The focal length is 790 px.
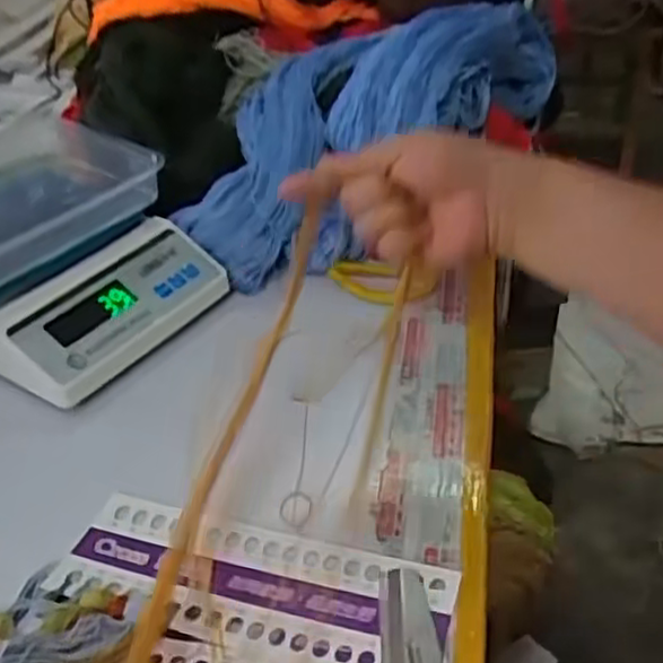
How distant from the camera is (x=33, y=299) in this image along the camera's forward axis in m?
0.63

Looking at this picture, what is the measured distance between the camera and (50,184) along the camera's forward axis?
2.394ft

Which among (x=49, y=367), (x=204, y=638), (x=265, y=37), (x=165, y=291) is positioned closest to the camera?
(x=204, y=638)

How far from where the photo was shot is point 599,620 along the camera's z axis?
1078 millimetres

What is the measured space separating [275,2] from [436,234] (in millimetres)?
480

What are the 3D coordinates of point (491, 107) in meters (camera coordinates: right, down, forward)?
(0.146, -0.201, 0.736)

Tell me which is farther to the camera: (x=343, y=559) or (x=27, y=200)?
(x=27, y=200)

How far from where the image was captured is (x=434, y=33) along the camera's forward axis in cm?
68.2

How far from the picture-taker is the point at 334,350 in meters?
0.71

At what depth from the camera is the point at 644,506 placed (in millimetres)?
1235

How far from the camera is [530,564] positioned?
2.772ft

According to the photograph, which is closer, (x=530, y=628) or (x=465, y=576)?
(x=465, y=576)

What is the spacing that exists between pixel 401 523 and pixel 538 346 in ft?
2.98

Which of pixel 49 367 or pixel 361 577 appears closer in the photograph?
pixel 361 577

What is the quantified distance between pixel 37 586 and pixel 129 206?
0.34m

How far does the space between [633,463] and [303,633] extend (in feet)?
3.37

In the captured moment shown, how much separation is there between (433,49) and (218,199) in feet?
0.70

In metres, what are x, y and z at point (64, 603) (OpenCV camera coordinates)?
(-0.157, 0.160, 0.454)

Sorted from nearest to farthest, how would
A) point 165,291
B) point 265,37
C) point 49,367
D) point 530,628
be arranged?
point 49,367 → point 165,291 → point 265,37 → point 530,628

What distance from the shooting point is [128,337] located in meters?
0.63

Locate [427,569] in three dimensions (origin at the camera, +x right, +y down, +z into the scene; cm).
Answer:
(5.9, 14.5, 46.7)

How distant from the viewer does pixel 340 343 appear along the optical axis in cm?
70.0

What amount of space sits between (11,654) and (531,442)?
3.533 feet
